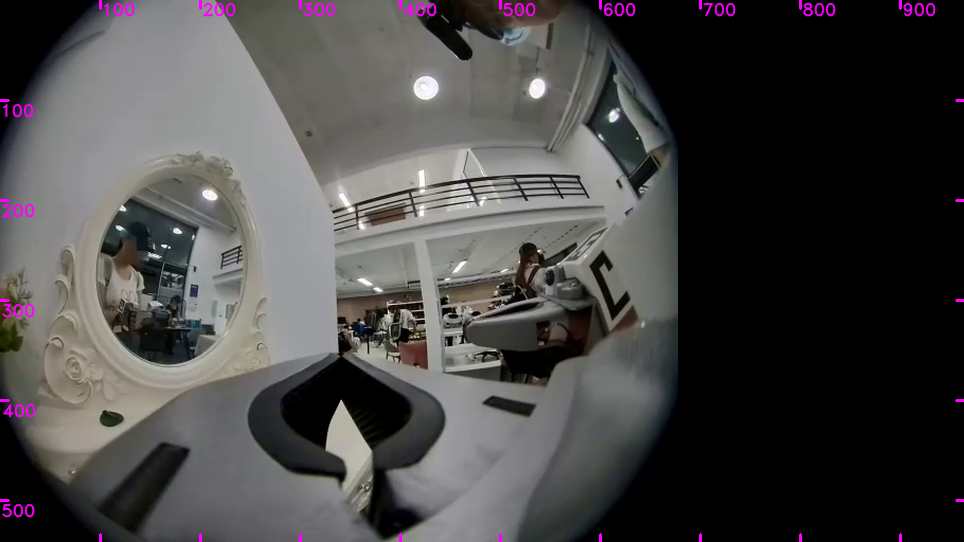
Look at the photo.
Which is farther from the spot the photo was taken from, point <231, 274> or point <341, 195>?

Point <341, 195> is more distant.

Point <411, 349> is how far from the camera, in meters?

It's roughly 2.76 m from the lens.

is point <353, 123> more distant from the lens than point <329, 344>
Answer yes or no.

yes

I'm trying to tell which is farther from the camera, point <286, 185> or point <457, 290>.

Point <457, 290> is farther.

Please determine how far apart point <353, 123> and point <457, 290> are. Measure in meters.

Just about 5.52 m.

